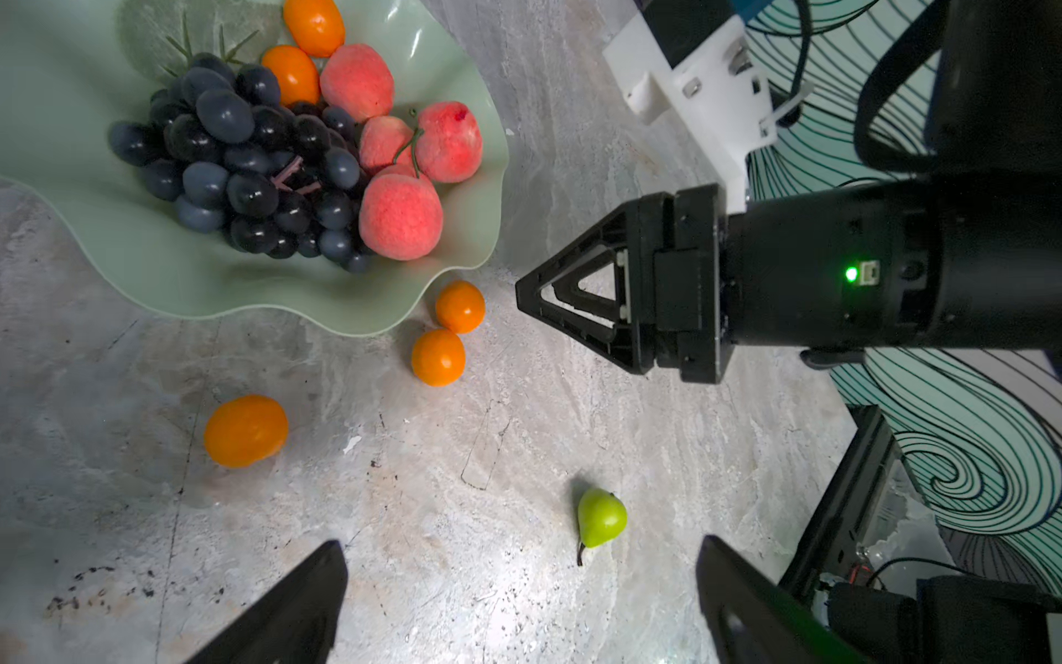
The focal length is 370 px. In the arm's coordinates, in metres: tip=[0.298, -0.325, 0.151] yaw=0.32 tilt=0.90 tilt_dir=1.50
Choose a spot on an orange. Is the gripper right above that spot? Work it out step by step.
Orange: at (245, 434)
Going straight down, the gripper lands at: (410, 517)
Gap right in the image: about -0.081 m
Gap up in the image: about 0.037 m
Image right, in the arm's axes = (cos(yaw), sin(yaw)) = (cos(0.32), sin(0.32)) = (0.949, 0.315)
Image up, in the arm's axes = (-sin(yaw), cos(yaw)) = (-0.315, 0.949)
Move = gap right * image right + gap up * image up = -0.081 * (0.949, 0.315) + 0.037 * (-0.315, 0.949) = (-0.089, 0.010) m
New position = tip + move = (0.298, -0.325) + (-0.089, 0.010) = (0.209, -0.315) m
Distance to move = sqrt((-0.089)^2 + 0.010^2) = 0.090 m
Lined up (within 0.02 m)? 0.090 >= 0.02, so no
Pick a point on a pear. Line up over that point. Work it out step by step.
Pear: at (603, 513)
Going straight down, the gripper lands at: (410, 517)
Gap right in the image: about 0.119 m
Gap up in the image: about 0.001 m
Image right, in the arm's axes = (cos(yaw), sin(yaw)) = (cos(0.32), sin(0.32)) = (0.949, 0.315)
Image up, in the arm's axes = (-sin(yaw), cos(yaw)) = (-0.315, 0.949)
Move = gap right * image right + gap up * image up = 0.119 * (0.949, 0.315) + 0.001 * (-0.315, 0.949) = (0.113, 0.038) m
New position = tip + move = (0.298, -0.325) + (0.113, 0.038) = (0.411, -0.287) m
Distance to move = sqrt(0.113^2 + 0.038^2) = 0.119 m
Lined up before moving (within 0.02 m)? 0.119 >= 0.02, so no
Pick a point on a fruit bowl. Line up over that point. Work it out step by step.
Fruit bowl: at (86, 56)
Going straight down, the gripper lands at: (410, 517)
Gap right in the image: about -0.171 m
Gap up in the image: about 0.189 m
Image right, in the arm's axes = (cos(yaw), sin(yaw)) = (cos(0.32), sin(0.32)) = (0.949, 0.315)
Image up, in the arm's axes = (-sin(yaw), cos(yaw)) = (-0.315, 0.949)
Move = gap right * image right + gap up * image up = -0.171 * (0.949, 0.315) + 0.189 * (-0.315, 0.949) = (-0.222, 0.125) m
New position = tip + move = (0.298, -0.325) + (-0.222, 0.125) = (0.076, -0.200) m
Distance to move = sqrt((-0.222)^2 + 0.125^2) = 0.255 m
Lined up before moving (within 0.02 m)? 0.255 >= 0.02, so no
